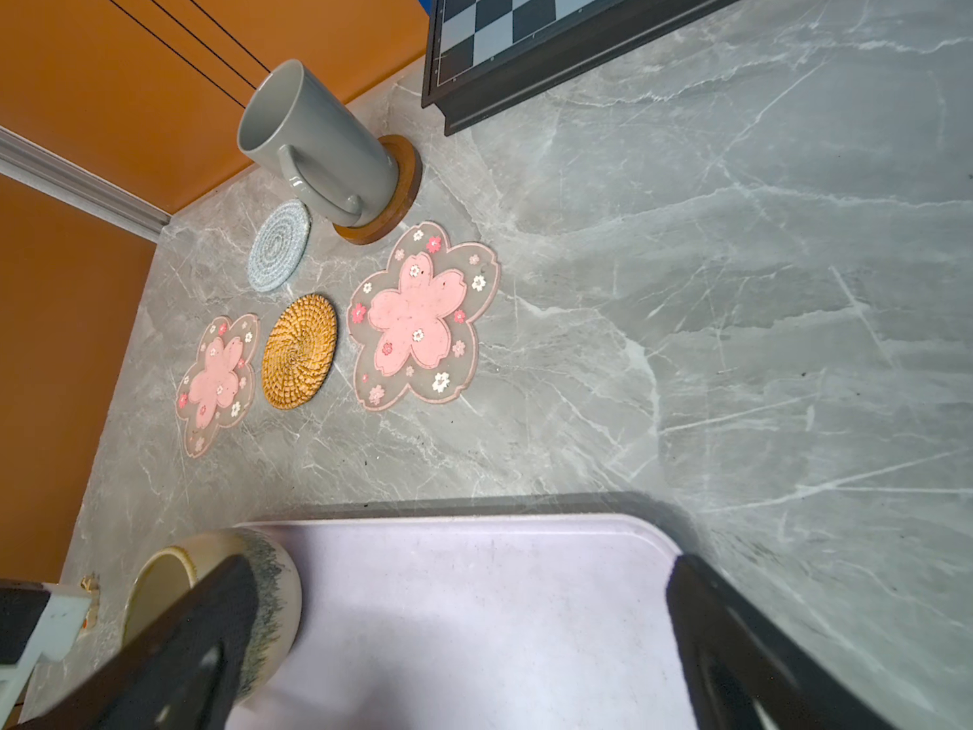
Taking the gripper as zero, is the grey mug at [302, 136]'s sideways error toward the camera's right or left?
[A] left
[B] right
A
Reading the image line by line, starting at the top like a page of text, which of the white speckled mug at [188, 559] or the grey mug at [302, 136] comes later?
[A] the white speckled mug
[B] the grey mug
A
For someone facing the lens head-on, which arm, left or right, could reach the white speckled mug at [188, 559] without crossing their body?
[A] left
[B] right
B
